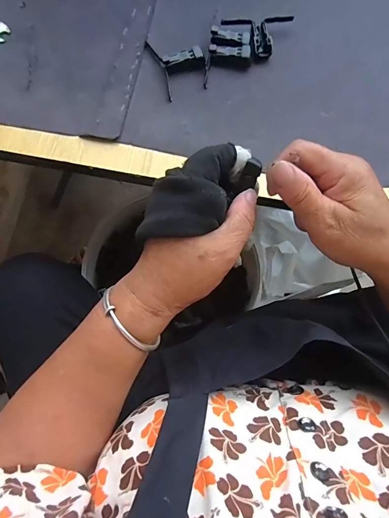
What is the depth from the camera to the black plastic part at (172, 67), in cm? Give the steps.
Edge pixels: (145, 41), (172, 101)
Physical size parallel to the image plane ≈ 7.5 cm
Apparent size = √((172 − 145)² + (101 − 41)²) = 66 px
Focal length ≈ 340 px
Depth = focal length × physical size ÷ apparent size = 340 × 7.5 ÷ 66 = 38.6 cm
